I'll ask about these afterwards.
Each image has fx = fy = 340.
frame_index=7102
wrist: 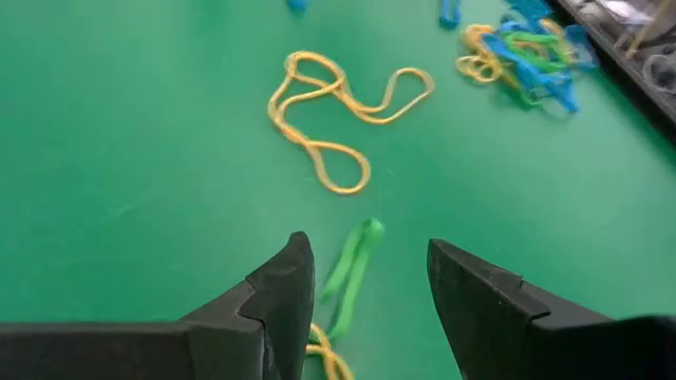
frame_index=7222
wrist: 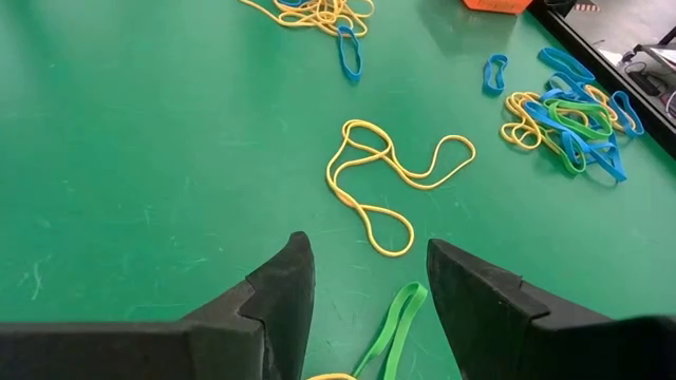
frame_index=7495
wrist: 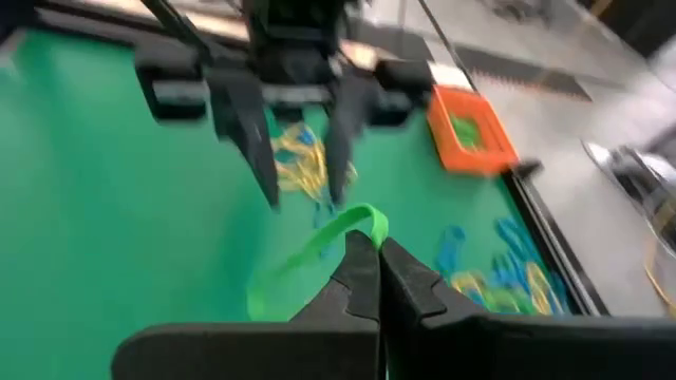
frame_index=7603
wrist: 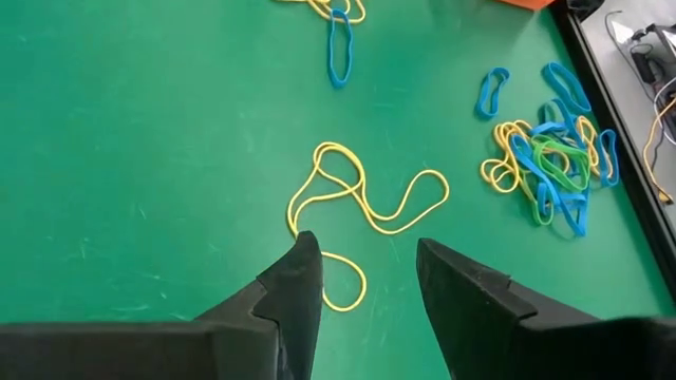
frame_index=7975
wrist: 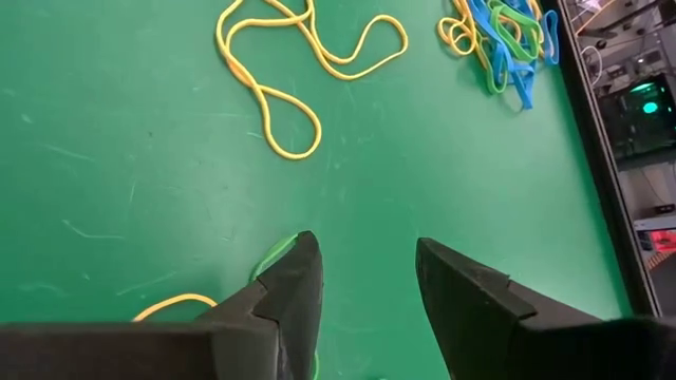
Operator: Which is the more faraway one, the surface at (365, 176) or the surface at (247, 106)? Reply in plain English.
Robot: I think the surface at (365, 176).
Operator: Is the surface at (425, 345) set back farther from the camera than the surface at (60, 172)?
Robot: yes
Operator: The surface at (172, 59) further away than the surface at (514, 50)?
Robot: no
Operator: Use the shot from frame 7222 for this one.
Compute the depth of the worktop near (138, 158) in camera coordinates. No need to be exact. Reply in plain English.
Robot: About 23 cm from the camera.
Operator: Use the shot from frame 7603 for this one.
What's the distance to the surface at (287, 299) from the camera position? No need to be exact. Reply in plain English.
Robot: Roughly 7 cm.
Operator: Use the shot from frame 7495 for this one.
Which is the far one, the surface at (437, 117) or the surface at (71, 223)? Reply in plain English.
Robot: The surface at (437, 117), by depth.
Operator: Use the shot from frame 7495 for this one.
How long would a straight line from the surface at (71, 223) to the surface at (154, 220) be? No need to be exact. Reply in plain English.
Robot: Best guess: 7 cm.
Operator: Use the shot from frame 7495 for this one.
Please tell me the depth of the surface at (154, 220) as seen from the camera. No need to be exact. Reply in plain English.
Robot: Looks like 34 cm.
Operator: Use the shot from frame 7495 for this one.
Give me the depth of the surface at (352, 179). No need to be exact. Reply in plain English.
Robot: 46 cm, roughly.
